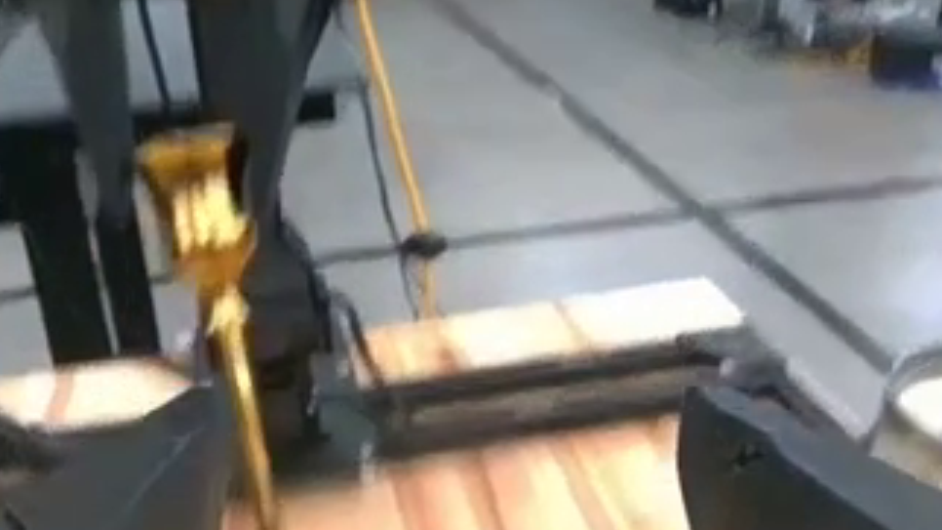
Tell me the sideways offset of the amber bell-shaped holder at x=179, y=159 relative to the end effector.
Just about 5.7 cm to the left.
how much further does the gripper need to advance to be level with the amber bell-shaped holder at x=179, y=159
About 12.7 cm.
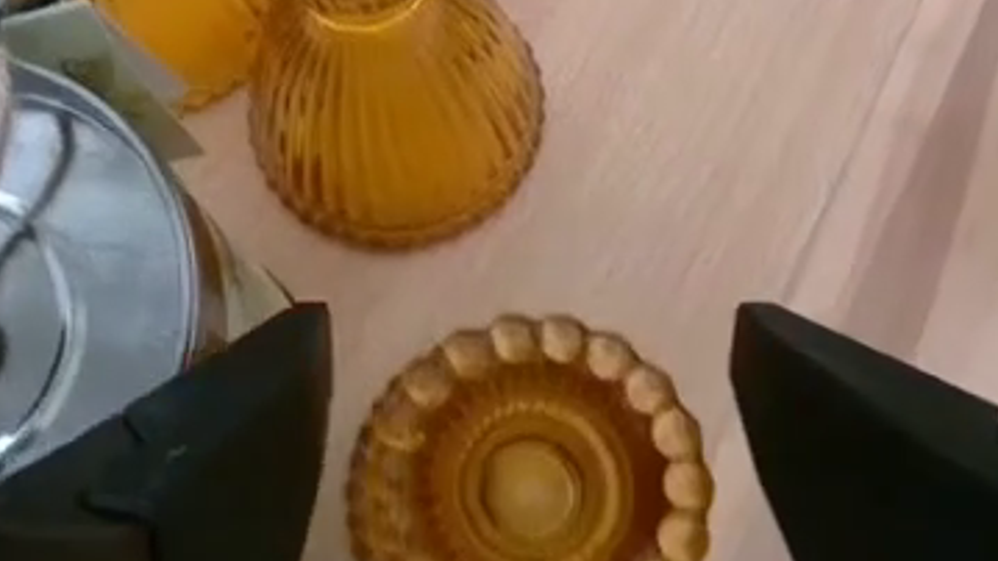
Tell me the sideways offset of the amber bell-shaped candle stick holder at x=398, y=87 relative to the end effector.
Just about 2.2 cm to the left.
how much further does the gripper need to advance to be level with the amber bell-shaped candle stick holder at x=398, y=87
About 7.6 cm.
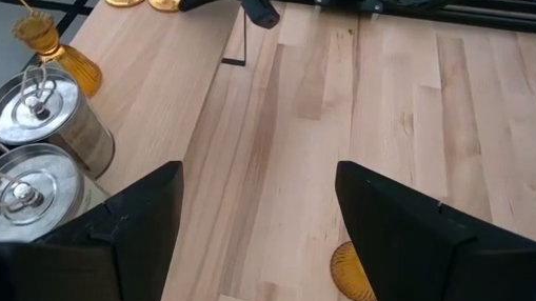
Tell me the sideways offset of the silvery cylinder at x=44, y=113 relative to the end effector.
Just about 15.9 cm to the left.
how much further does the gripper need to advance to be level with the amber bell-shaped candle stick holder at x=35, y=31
About 24.1 cm.
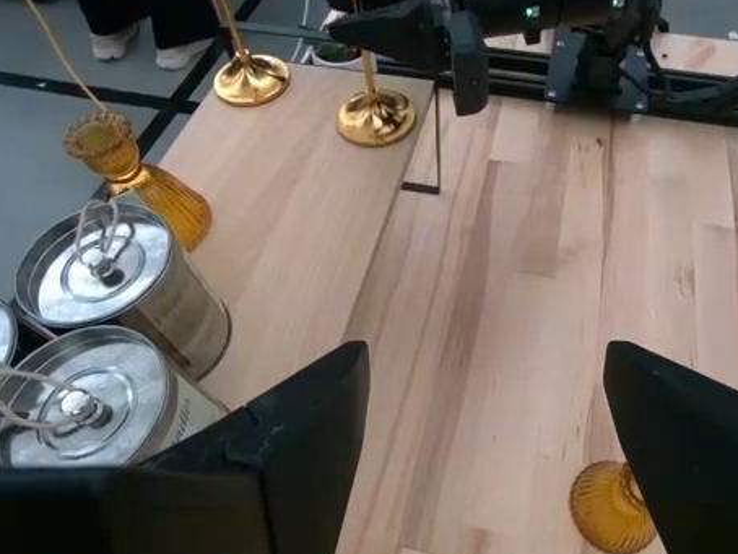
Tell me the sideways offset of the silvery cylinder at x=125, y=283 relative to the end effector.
Just about 16.7 cm to the left.
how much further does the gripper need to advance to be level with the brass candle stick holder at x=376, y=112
About 36.4 cm.
